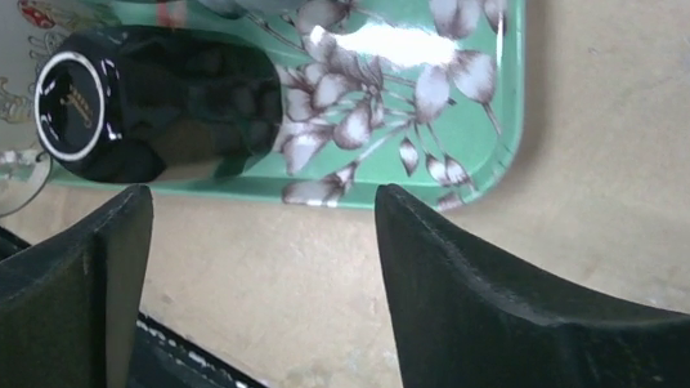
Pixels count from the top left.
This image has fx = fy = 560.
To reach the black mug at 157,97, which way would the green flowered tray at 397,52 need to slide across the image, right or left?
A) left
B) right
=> A)
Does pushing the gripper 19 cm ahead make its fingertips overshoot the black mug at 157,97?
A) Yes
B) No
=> A)
